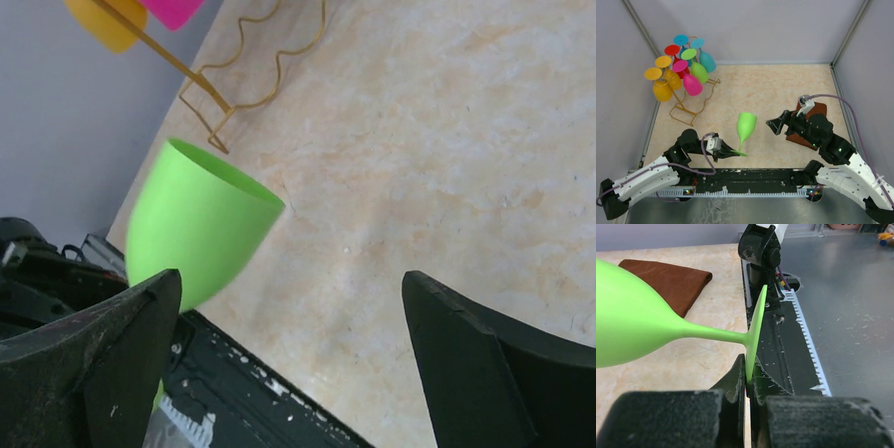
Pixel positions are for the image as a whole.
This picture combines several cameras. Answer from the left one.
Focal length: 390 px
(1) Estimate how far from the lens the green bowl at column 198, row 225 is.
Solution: ~0.214 m
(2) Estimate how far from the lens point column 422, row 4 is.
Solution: ~0.506 m
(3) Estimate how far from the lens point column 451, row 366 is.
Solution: ~0.105 m
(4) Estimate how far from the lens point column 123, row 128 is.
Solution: ~0.787 m
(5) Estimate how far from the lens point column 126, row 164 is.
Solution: ~0.813 m
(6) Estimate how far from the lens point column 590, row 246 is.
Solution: ~0.324 m
